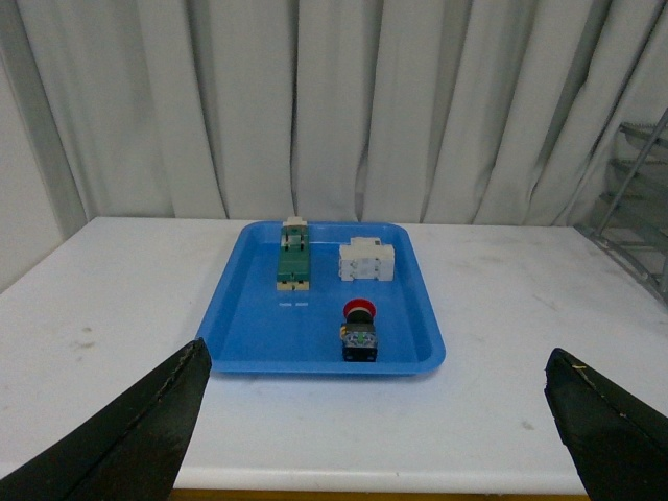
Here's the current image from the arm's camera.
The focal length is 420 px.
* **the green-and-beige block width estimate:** 4.2cm
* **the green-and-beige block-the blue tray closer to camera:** the blue tray
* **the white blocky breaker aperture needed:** 7.5cm
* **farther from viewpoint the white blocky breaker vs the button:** the white blocky breaker
